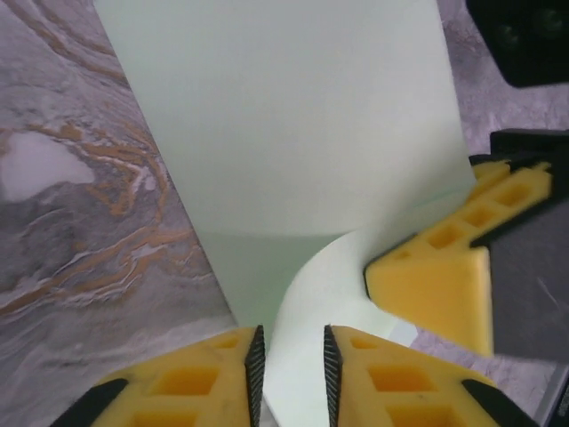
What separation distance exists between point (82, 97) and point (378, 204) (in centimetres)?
10.0

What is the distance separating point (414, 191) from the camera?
4.76 inches

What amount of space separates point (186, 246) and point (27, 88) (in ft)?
0.209

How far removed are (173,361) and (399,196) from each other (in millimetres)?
88

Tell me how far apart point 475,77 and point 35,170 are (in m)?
0.289

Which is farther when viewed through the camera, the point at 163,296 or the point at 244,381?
the point at 163,296

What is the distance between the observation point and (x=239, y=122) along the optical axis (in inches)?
5.04

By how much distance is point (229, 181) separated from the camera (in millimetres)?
129

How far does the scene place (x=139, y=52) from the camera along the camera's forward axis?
114mm

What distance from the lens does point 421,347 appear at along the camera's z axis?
0.201 meters

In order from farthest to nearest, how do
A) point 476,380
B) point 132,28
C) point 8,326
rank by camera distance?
1. point 132,28
2. point 8,326
3. point 476,380

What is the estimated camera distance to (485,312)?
96 mm

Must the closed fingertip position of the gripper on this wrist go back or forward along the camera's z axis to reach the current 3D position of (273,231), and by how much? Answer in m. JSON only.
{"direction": "forward", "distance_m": 0.039}

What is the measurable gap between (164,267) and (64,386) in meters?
0.042

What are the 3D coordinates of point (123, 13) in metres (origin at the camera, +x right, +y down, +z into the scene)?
(-0.054, -0.065, 0.112)

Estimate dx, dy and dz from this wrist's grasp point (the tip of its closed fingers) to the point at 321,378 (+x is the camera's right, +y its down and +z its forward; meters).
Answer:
(0.012, 0.030, 0.044)

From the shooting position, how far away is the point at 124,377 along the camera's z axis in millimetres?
63

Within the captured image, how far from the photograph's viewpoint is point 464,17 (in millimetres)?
262

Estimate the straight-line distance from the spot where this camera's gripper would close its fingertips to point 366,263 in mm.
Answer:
45

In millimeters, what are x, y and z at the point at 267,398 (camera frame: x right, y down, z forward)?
(-8, 70, 132)

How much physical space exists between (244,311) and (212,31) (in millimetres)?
104

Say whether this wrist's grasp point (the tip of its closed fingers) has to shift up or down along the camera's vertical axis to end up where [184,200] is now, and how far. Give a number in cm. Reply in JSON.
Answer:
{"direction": "up", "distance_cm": 4.0}

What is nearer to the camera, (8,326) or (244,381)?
(244,381)

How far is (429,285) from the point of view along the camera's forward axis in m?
0.103

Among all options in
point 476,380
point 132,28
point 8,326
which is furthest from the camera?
point 132,28

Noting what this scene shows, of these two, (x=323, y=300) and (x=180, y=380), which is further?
(x=323, y=300)

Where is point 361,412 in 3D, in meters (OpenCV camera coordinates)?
(0.012, 0.032, 0.055)
